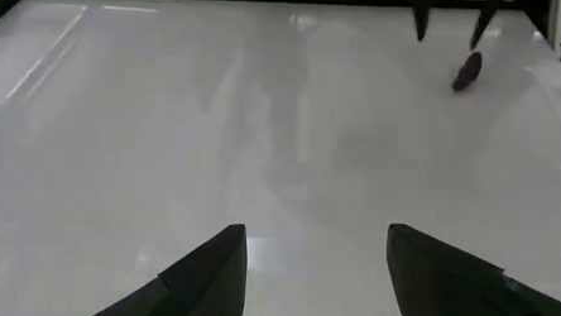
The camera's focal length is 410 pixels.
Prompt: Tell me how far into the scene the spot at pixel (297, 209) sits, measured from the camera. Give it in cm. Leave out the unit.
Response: 33.5

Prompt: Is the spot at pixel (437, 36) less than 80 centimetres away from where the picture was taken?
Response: yes

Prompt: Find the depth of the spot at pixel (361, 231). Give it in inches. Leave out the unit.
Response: 12.5

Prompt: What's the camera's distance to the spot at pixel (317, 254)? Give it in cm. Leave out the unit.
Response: 30.4

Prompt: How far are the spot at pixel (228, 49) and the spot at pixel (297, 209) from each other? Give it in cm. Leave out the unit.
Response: 25.5

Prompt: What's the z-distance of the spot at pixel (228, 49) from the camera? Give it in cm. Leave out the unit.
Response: 50.5

